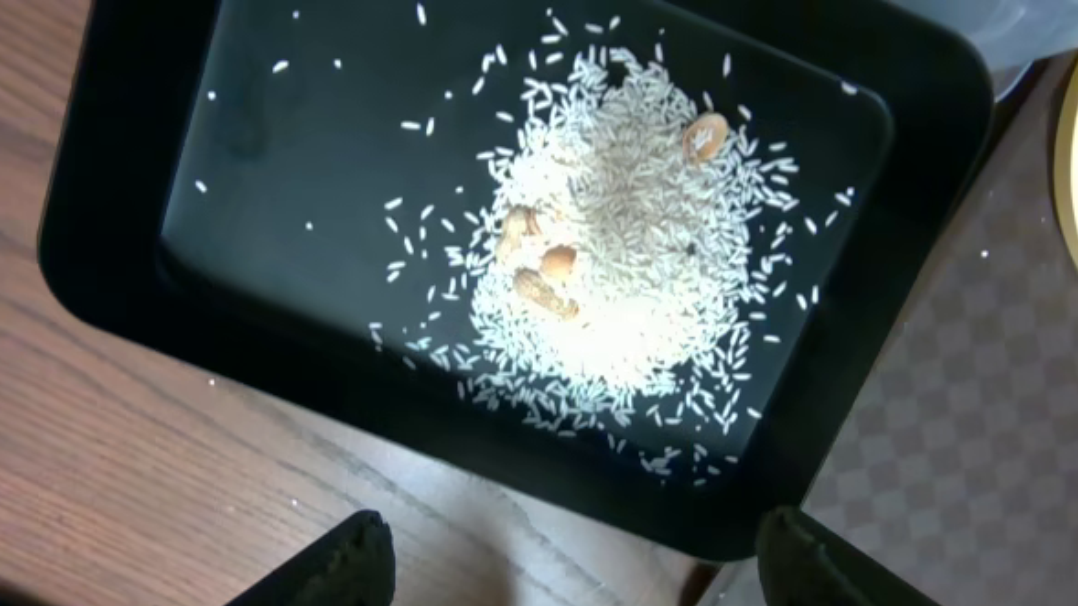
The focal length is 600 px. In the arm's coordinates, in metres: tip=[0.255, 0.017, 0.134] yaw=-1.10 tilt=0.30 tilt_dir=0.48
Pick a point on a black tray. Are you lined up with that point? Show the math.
Black tray: at (156, 281)
Going straight down, the gripper lands at: (568, 361)
Offset right in the picture ≈ -0.161 m
Offset up in the picture ≈ 0.029 m
Picture right, in the arm's axes = (cos(yaw), sin(yaw)) = (cos(-1.10), sin(-1.10)) = (0.454, -0.891)
Picture up, in the arm's axes = (-sin(yaw), cos(yaw)) = (0.891, 0.454)
Move = offset right · picture right + offset up · picture up = -0.161 · (0.454, -0.891) + 0.029 · (0.891, 0.454) = (-0.047, 0.157) m
New position = tip + move = (0.255, 0.017) + (-0.047, 0.157) = (0.208, 0.174) m
Distance to move = √((-0.047)² + 0.157²) = 0.164 m
Lined up (within 0.02 m)? 0.164 ≥ 0.02, so no
